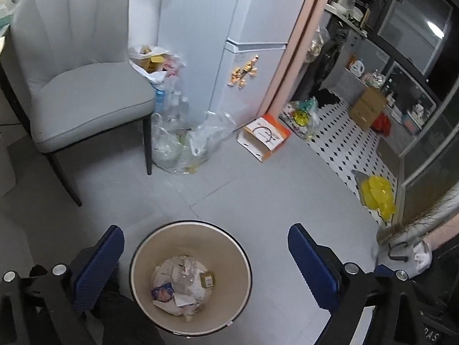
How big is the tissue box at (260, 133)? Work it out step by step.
Actual span ≈ 21.6 cm
Opposite edges: (249, 123), (277, 149)
Span in pixels = √((277 − 249)² + (149 − 123)²) = 38 px
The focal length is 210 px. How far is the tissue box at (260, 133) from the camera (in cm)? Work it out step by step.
Depth = focal length × actual span ÷ span in pixels = 210 × 21.6 ÷ 38 = 119.4 cm
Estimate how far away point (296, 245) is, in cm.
10.1
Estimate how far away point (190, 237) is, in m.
0.47
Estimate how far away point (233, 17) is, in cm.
60.2
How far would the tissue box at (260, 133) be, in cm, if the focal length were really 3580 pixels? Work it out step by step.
Depth = focal length × actual span ÷ span in pixels = 3580 × 21.6 ÷ 38 = 2034.9 cm
